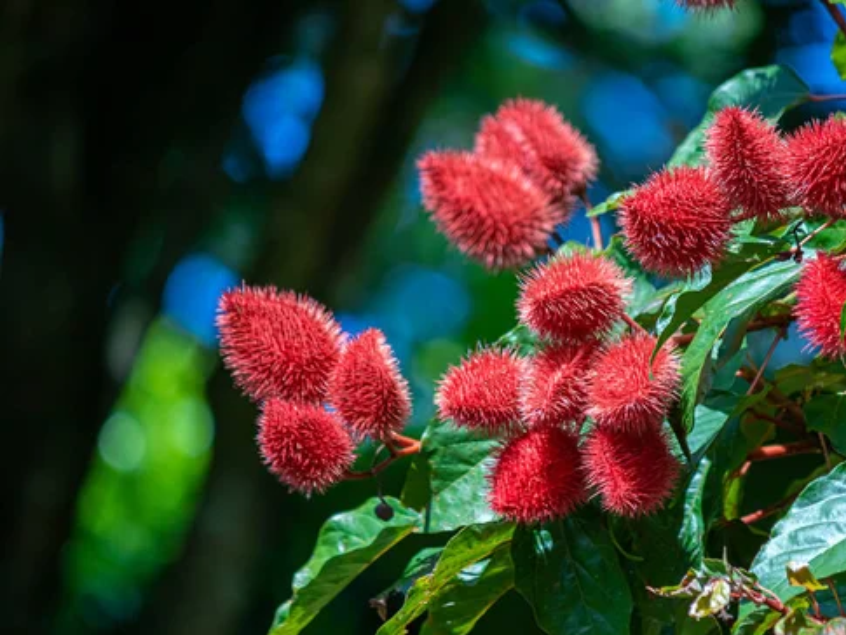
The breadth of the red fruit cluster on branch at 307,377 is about 7.1 cm.
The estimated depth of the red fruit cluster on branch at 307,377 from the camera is 65.2 cm.
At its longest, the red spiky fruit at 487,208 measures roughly 5.4 cm.
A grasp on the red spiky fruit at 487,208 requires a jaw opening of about 3.7 cm.
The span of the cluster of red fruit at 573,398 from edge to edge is 8.1 cm.
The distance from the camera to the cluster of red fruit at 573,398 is 59.6 cm.
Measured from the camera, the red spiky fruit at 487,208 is 66.9 cm away.
